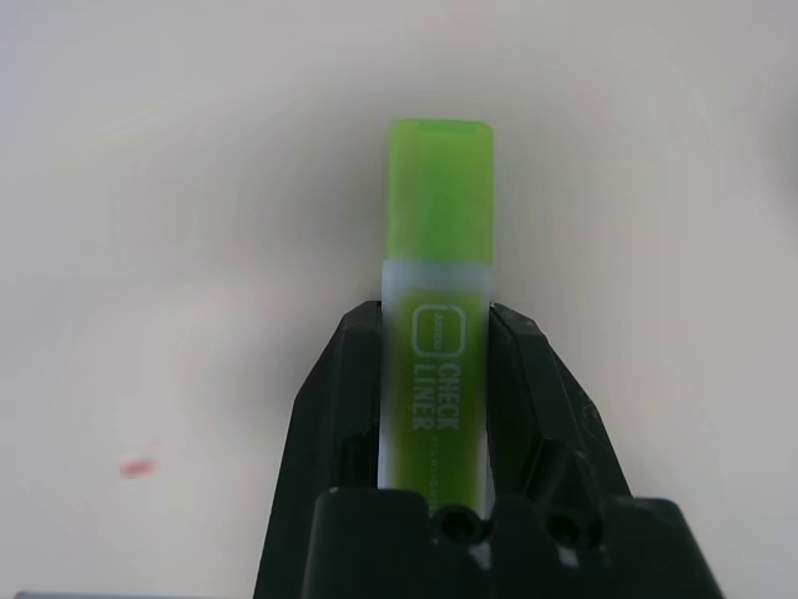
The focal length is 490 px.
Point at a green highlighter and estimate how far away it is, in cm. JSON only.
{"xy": [437, 268], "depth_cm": 10.4}
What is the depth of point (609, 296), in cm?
11.9
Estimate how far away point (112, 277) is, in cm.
12.4
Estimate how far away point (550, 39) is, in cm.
11.8
